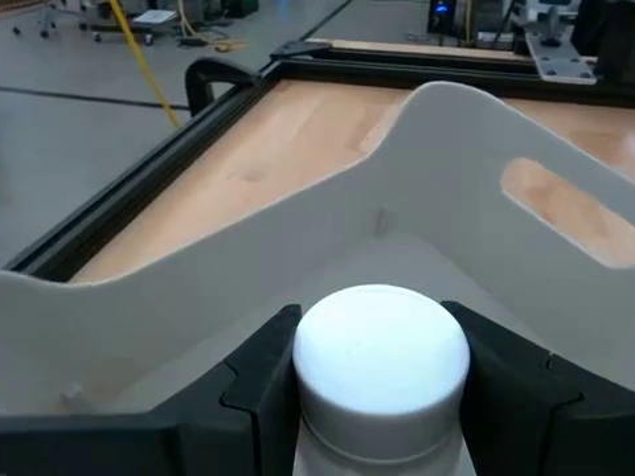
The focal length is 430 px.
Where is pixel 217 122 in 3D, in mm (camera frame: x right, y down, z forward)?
(-88, -102, 378)

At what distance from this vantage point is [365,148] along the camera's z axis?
357 millimetres

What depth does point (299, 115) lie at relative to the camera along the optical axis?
0.415 metres

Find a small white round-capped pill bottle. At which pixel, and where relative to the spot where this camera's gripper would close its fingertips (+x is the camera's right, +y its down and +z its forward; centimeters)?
[382, 356], offset (0.0, 0.2, -2.8)

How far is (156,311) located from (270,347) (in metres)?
0.116

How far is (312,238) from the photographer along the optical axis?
0.736 ft

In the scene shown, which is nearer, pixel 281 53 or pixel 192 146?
pixel 192 146

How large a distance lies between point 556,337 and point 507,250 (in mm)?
48

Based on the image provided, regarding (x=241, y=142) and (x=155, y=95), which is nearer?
(x=241, y=142)

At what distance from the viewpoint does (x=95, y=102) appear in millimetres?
2825

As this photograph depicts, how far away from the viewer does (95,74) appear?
3273 millimetres

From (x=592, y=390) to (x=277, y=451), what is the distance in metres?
0.051

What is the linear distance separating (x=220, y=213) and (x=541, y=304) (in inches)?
7.86

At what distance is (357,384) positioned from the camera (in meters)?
0.077

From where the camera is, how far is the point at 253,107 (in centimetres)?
43.3

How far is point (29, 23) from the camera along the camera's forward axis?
4.421 metres

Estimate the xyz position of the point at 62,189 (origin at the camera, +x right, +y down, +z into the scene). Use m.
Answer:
(-1.172, -0.222, 1.985)

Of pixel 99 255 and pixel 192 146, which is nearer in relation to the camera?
pixel 99 255
